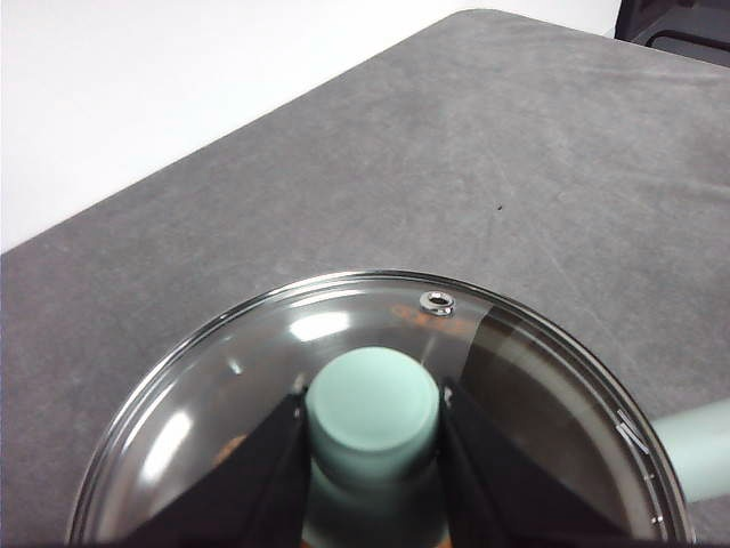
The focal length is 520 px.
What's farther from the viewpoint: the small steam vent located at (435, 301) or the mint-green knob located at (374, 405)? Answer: small steam vent
